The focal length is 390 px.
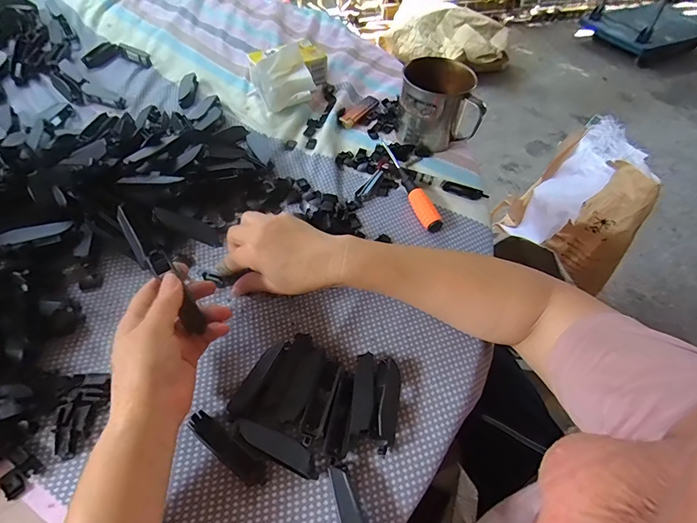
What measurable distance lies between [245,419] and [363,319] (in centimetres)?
13.9

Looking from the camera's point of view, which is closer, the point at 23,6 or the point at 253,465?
the point at 253,465

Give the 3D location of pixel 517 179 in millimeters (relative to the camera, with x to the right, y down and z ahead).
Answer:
(778, -379, 1798)

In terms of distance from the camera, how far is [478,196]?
49.0 centimetres

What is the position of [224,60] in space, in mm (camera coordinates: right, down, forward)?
(-209, -340, 659)

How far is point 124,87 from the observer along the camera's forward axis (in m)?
0.587

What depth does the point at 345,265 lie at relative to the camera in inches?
13.35

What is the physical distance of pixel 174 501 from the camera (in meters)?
0.287

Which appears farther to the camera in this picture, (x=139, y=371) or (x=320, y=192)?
(x=320, y=192)

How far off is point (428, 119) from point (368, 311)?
0.275m

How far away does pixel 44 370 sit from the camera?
332 mm

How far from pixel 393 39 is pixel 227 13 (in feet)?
6.090

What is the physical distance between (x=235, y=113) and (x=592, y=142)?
3.212ft

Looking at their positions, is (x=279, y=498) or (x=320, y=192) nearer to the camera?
(x=279, y=498)

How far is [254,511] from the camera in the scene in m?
0.289

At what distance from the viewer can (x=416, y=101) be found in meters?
0.489

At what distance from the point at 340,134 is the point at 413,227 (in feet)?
0.617

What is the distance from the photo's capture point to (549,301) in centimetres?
34.2

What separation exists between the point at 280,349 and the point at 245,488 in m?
0.109

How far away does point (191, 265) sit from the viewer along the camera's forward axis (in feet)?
1.344

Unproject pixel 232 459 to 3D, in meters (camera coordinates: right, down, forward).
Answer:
(-0.091, 0.154, 0.304)

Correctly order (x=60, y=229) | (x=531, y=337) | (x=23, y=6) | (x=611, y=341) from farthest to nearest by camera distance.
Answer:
(x=23, y=6)
(x=60, y=229)
(x=531, y=337)
(x=611, y=341)

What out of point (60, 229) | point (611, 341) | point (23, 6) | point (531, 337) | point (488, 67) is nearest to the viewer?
point (611, 341)
